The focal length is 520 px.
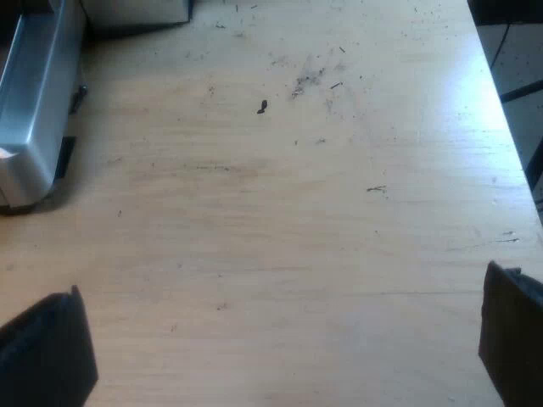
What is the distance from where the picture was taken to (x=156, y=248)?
0.316m

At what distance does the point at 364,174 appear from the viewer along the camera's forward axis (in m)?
0.330

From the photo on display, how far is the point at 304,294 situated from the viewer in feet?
0.955

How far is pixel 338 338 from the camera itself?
27.6 cm

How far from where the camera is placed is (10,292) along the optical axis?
1.015ft

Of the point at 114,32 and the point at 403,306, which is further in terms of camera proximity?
the point at 114,32

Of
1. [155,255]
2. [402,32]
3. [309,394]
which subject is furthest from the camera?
[402,32]

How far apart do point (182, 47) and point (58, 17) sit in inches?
3.54

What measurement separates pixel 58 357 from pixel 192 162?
26.8cm

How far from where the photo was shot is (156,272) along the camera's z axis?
0.307 meters

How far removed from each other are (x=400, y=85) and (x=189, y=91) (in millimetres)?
152

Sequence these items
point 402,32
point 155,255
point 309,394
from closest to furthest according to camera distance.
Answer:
point 309,394 < point 155,255 < point 402,32

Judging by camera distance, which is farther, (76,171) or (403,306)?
(76,171)

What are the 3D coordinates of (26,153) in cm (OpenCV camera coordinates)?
(-14.6, -3.5, 30.3)

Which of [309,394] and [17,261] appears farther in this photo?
[17,261]

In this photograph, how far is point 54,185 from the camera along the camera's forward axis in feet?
1.144

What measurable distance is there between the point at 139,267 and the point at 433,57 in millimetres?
252

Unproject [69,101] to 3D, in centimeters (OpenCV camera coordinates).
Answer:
(-14.5, -7.7, 36.2)

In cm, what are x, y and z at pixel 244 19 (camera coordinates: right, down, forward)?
(-2.8, -15.6, 41.9)

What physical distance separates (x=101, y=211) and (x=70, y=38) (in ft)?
0.447

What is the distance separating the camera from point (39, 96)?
1.062 ft

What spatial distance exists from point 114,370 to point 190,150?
150 mm

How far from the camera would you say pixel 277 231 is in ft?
1.030
